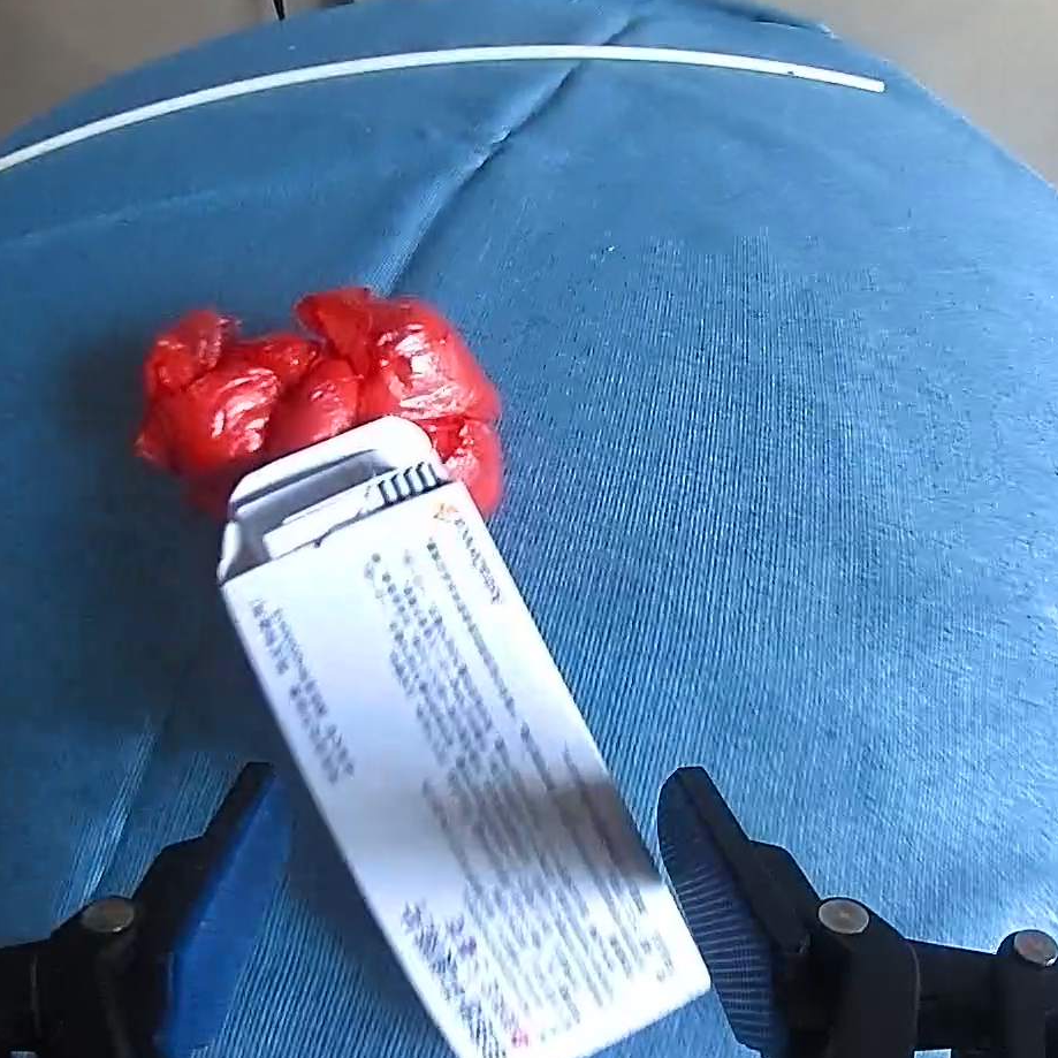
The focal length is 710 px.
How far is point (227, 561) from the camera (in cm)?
11.7
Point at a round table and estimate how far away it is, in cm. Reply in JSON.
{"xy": [918, 467], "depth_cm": 17.0}
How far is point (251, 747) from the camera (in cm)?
14.6
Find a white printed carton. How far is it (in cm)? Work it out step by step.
Position in the image: (434, 732)
Opposite edges: (319, 815), (569, 690)
Size in pixels = sqrt((569 - 319)**2 + (815 - 690)**2) = 280 px
Real size ~ 4.5 cm
Depth = focal length * real size / size in pixels = 710 * 4.5 / 280 = 11.4 cm
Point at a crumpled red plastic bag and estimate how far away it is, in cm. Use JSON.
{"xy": [319, 387], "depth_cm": 13.6}
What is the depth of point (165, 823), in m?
0.139
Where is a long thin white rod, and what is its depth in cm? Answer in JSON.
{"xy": [433, 60], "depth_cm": 30.6}
